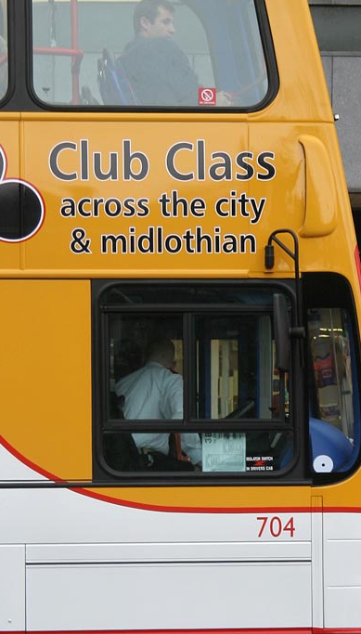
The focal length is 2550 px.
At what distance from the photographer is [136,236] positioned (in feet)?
43.5

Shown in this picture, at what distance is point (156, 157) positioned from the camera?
523 inches

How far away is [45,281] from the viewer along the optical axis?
43.1 feet

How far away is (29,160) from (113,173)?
44cm

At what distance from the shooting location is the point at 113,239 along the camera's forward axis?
1325cm

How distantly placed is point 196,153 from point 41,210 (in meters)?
0.86

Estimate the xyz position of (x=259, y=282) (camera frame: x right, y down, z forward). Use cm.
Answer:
(41, -18, 1332)

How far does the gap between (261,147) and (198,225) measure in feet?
1.74

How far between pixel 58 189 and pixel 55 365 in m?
0.91

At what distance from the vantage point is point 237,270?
43.6 ft

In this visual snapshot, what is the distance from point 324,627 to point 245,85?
2.85 metres

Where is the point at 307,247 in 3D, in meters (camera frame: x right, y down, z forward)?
(0.67, -0.37, 13.40)

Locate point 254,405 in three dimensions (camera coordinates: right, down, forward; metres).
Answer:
(0.39, 0.46, 13.31)

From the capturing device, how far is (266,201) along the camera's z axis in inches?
526

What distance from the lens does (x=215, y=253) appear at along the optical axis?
43.7ft

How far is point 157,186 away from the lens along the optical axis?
13.3 meters

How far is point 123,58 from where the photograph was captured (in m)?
13.3

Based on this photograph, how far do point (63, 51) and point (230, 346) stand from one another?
1.77 metres
